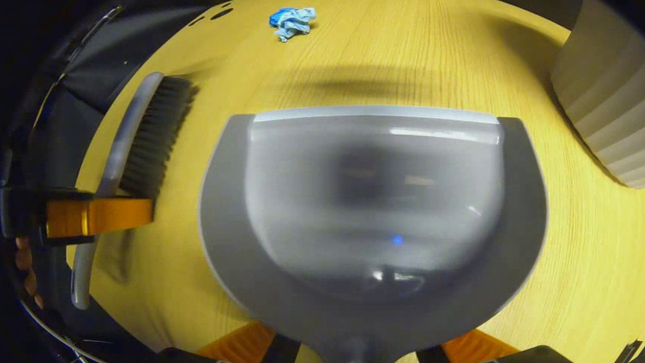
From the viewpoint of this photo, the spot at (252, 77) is 8.9 inches away.
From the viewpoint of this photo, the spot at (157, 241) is 7.7 inches away.
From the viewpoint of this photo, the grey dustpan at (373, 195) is 5.9 inches away.
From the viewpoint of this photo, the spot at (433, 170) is 5.8 inches away.
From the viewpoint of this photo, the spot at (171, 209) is 7.9 inches away.
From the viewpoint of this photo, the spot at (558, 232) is 4.3 inches away.
